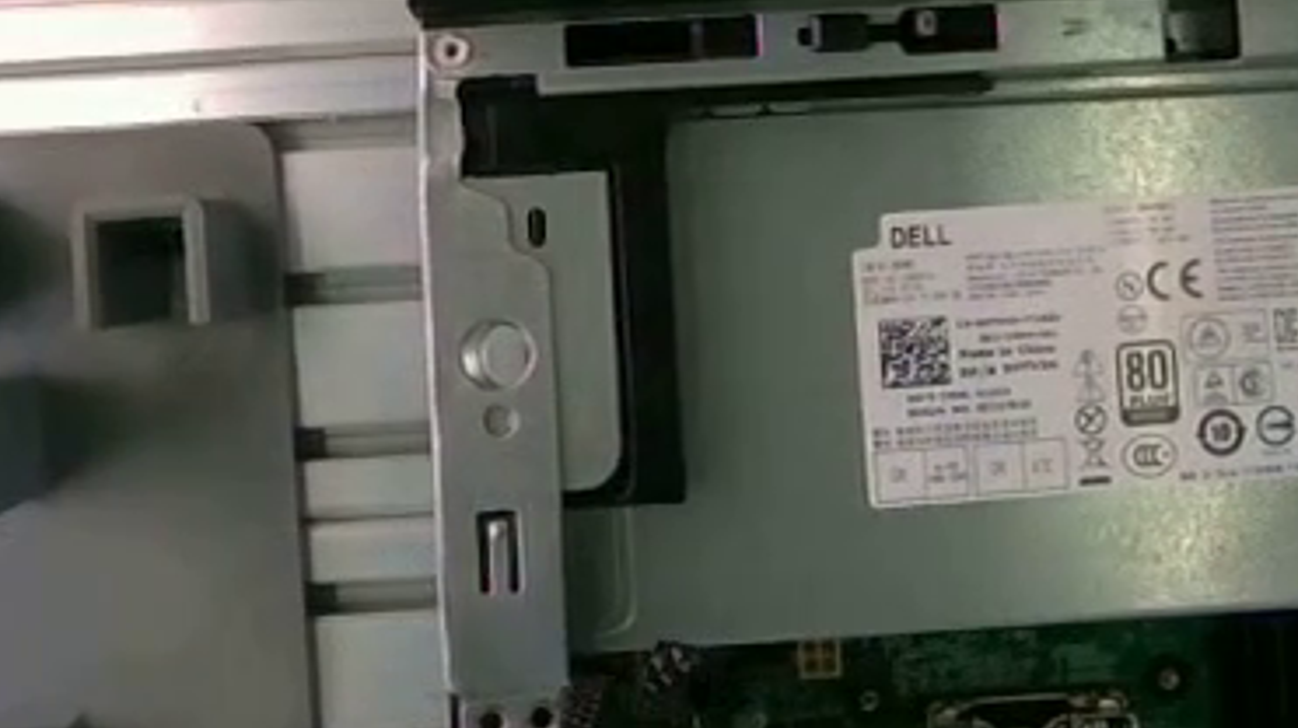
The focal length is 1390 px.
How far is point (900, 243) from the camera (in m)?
0.200
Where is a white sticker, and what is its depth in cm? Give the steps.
Location: (1047, 348)
Opposite edges: (1108, 203), (1130, 486)
Size in pixels = sqrt((1130 - 1108)^2 + (486 - 203)^2) = 284 px
Actual size ≈ 4.1 cm
Distance from the camera = focal length * actual size / size in pixels = 1390 * 4.1 / 284 = 20.1 cm
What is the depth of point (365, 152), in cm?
35.8
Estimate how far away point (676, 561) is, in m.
0.198
